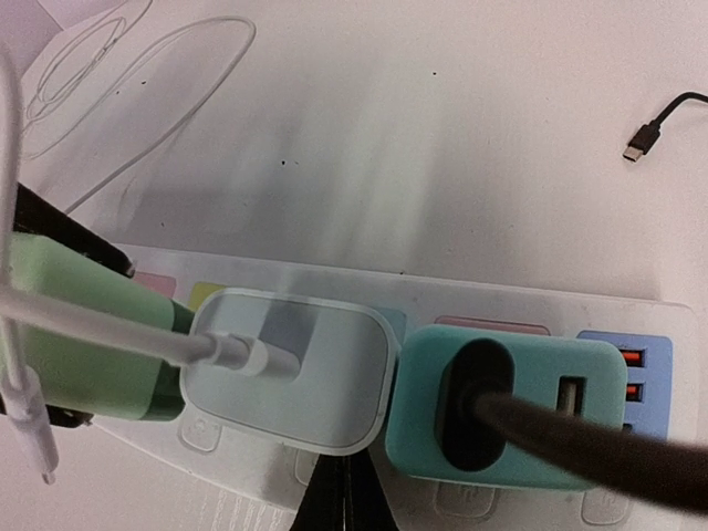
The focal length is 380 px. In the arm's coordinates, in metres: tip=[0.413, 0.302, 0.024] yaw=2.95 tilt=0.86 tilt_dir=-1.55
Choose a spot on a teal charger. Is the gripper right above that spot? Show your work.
Teal charger: pixel (537, 376)
Spot straight below the gripper: (366, 447)
Error right in the image ≈ 0.041 m
Error up in the image ≈ 0.017 m
Image right, in the arm's axes = (cos(yaw), sin(yaw)) = (cos(2.95), sin(2.95)) = (-0.982, 0.190)
Image up, in the arm's axes = (-sin(yaw), cos(yaw)) = (-0.190, -0.982)
Move = error right * image right + error up * image up = 0.041 * (-0.982, 0.190) + 0.017 * (-0.190, -0.982) = (-0.043, -0.009) m
Goal = tip + move = (0.413, 0.302) + (-0.043, -0.009) = (0.370, 0.293) m
Distance to move = sqrt((-0.043)^2 + (-0.009)^2) = 0.044 m
Lined up (within 0.02 m)? 0.044 >= 0.02, so no
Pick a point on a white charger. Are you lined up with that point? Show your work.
White charger: pixel (292, 371)
Spot straight below the gripper: (366, 447)
Error right in the image ≈ 0.001 m
Error up in the image ≈ 0.022 m
Image right, in the arm's axes = (cos(yaw), sin(yaw)) = (cos(2.95), sin(2.95)) = (-0.982, 0.190)
Image up, in the arm's axes = (-sin(yaw), cos(yaw)) = (-0.190, -0.982)
Move = error right * image right + error up * image up = 0.001 * (-0.982, 0.190) + 0.022 * (-0.190, -0.982) = (-0.005, -0.021) m
Goal = tip + move = (0.413, 0.302) + (-0.005, -0.021) = (0.408, 0.281) m
Distance to move = sqrt((-0.005)^2 + (-0.021)^2) = 0.022 m
Lined up (within 0.02 m)? 0.022 >= 0.02, so no
